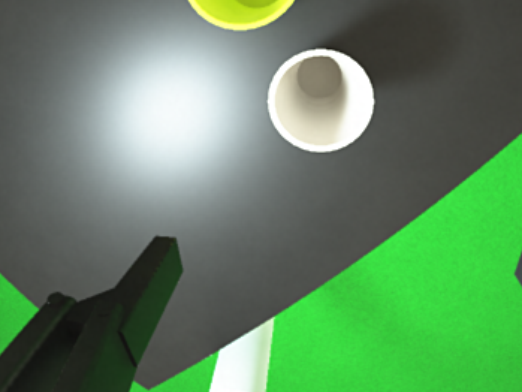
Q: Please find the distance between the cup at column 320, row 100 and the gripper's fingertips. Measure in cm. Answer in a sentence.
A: That's about 24 centimetres.
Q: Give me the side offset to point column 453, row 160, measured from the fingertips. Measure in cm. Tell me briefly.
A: 12 centimetres right.
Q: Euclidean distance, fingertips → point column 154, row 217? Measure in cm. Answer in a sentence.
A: That's about 35 centimetres.
